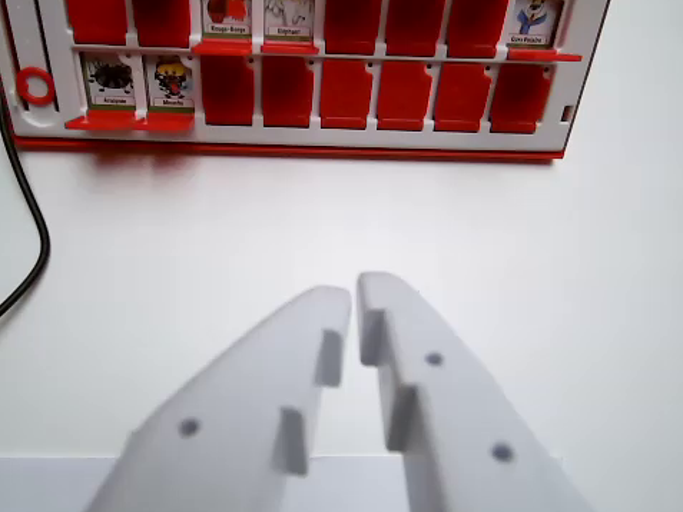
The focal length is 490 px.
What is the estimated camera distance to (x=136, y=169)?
0.268m

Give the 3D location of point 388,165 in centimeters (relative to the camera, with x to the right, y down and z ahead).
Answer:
(2.7, -5.3, 28.7)

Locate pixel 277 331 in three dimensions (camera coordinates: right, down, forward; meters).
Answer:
(-0.010, 0.012, 0.079)

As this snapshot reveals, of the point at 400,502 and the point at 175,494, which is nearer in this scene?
the point at 175,494

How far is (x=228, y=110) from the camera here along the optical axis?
0.259 meters

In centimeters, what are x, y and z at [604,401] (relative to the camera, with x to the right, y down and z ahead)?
(12.9, 7.2, 25.9)

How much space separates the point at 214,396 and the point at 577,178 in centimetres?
28.6

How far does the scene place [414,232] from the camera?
27.6cm

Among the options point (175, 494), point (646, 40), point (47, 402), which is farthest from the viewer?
point (646, 40)

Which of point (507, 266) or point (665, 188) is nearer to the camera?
point (507, 266)

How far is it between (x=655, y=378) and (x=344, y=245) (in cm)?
17.0

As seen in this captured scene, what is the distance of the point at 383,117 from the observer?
0.271 m

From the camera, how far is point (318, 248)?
266 millimetres

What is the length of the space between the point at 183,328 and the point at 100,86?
0.136m

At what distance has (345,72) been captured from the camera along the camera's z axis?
25.6 cm

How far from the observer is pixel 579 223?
0.289 m

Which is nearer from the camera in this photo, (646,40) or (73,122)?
(73,122)

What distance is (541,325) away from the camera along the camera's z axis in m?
0.267

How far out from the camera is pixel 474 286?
270 mm

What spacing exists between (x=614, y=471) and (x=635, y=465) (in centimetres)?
1.1

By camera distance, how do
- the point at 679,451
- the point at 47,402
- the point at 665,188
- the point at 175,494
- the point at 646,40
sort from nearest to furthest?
the point at 175,494, the point at 47,402, the point at 679,451, the point at 665,188, the point at 646,40

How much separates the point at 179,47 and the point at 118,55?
33 millimetres

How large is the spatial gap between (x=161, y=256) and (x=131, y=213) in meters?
0.030
